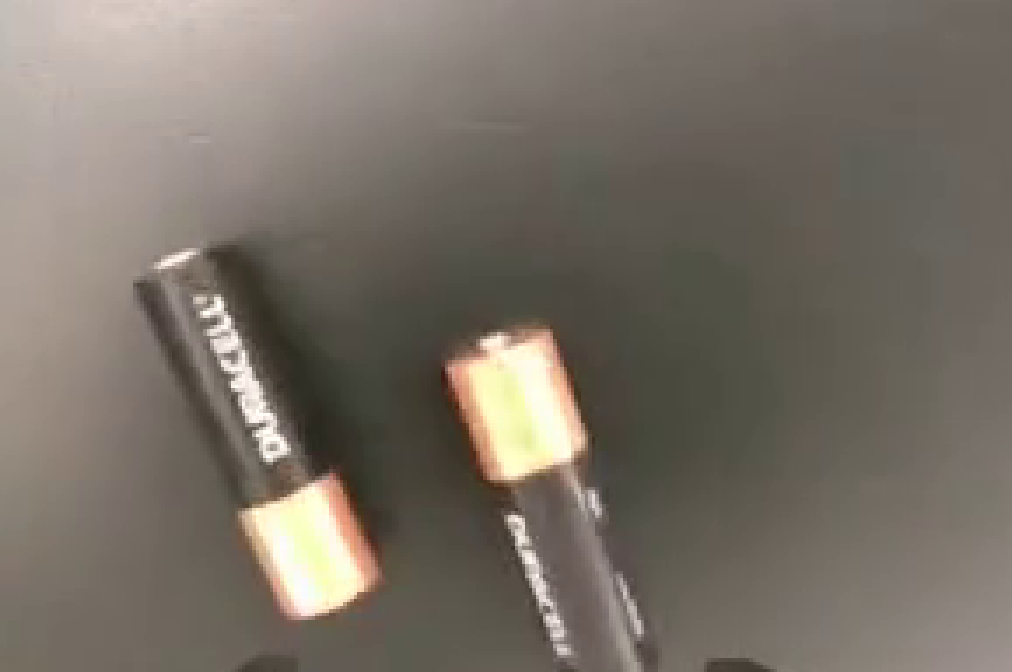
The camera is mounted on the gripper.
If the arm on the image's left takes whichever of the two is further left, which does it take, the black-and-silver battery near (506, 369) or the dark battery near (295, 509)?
the dark battery
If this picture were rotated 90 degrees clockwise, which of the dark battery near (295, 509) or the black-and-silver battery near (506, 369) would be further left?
the dark battery
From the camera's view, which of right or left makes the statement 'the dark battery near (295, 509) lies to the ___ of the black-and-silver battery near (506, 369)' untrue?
right
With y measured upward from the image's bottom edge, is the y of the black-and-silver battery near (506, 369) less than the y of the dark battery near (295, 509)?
no
